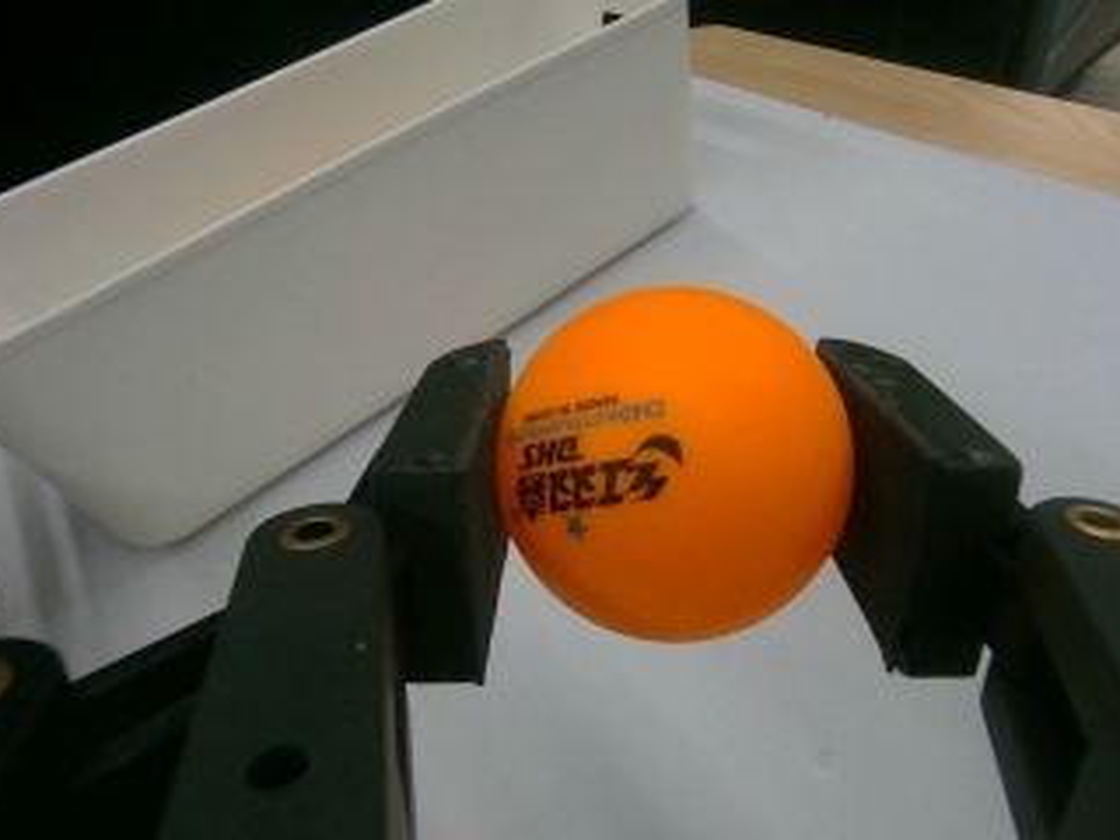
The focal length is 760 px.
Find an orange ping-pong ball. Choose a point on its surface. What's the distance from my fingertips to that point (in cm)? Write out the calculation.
Where the fingertips would meet: pixel (668, 463), depth ≈ 11.2 cm
Orange ping-pong ball: pixel (677, 456), depth ≈ 7.6 cm
Forward = object depth - fingertip depth = 7.6 - 11.2 = -3.6 cm
Right of the fingertips ≈ -0.2 cm
Down from the fingertips ≈ -0.3 cm
Total distance = √(forward² + right² + down²) = √((-3.6)² + (-0.2)² + (-0.3)²) = 3.6 cm
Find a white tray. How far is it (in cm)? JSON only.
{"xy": [180, 306], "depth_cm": 21.5}
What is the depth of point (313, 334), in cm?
24.8
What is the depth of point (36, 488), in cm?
29.6
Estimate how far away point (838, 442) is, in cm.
8.5
